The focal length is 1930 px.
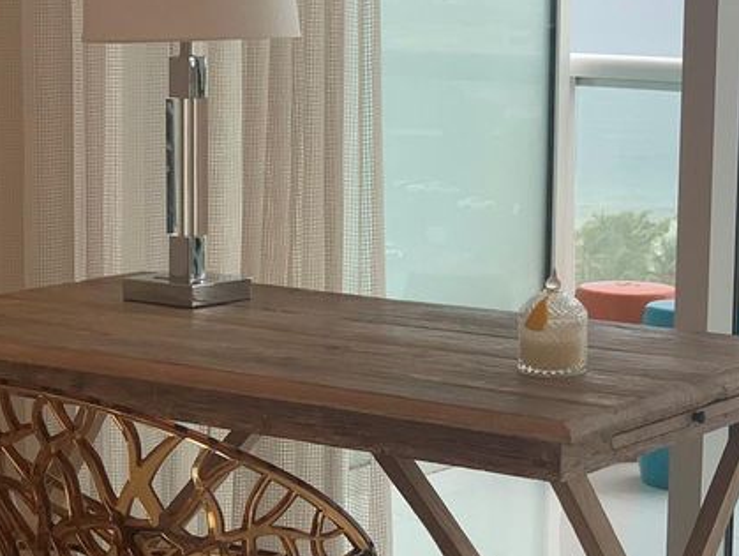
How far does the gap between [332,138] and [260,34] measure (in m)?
0.53

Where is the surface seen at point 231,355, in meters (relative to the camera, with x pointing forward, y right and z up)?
(2.52, -0.18, -0.10)

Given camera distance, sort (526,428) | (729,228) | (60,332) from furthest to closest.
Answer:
(729,228)
(60,332)
(526,428)

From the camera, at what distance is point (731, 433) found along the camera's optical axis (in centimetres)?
265

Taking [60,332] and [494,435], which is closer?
[494,435]

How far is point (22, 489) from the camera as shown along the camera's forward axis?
237 centimetres

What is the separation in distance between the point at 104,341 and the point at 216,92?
0.82 metres

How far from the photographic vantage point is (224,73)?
131 inches

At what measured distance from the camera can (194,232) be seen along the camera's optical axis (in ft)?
9.71

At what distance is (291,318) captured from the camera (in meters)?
2.81

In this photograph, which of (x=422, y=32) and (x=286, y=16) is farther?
(x=422, y=32)

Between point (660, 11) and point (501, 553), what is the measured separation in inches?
40.0

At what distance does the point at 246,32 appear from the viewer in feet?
9.03

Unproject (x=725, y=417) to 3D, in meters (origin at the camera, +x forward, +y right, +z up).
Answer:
(2.45, 0.45, -0.18)

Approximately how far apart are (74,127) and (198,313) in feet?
2.25

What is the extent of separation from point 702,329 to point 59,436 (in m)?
1.27

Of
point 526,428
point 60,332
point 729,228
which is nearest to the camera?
point 526,428

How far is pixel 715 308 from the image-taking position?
320 cm

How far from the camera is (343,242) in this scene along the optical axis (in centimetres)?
331

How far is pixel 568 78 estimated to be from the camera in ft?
11.2

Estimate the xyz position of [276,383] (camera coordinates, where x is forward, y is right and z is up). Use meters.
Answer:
(2.37, -0.12, -0.13)

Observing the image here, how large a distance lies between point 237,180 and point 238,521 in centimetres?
63
